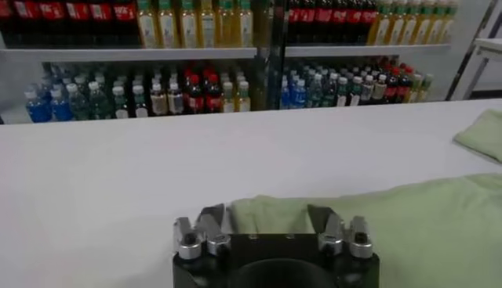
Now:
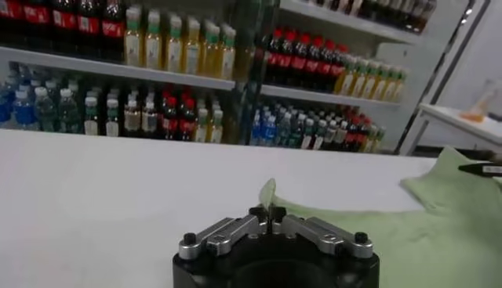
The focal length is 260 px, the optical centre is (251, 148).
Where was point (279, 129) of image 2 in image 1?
[310, 93]
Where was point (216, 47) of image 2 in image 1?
[231, 13]
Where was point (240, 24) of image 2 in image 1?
out of view
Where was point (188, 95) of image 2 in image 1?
[211, 70]
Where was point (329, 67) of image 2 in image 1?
[360, 14]
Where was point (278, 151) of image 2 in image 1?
[308, 113]
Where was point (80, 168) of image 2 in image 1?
[97, 156]
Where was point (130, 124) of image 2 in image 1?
[158, 108]
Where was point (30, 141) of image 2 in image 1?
[48, 134]
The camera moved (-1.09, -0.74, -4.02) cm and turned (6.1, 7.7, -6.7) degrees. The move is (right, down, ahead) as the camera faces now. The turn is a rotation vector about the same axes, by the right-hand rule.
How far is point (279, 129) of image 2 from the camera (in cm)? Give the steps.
Same point in image 1: (310, 93)
Lens distortion: small
With the camera's turn undone = (310, 93) rotated by (-6.1, -7.7, 6.7) degrees = (278, 127)
Shift in y = 127 - 129 = -2 px, too small to triangulate
Estimated depth ~ 130.6 cm
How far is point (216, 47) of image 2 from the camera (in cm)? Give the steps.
Same point in image 1: (231, 13)
Lens distortion: small
With the camera's turn undone = (231, 13) rotated by (-6.1, -7.7, 6.7) degrees = (211, 41)
Shift in y = 41 - 47 = -6 px, too small to triangulate
Estimated depth ~ 105.6 cm
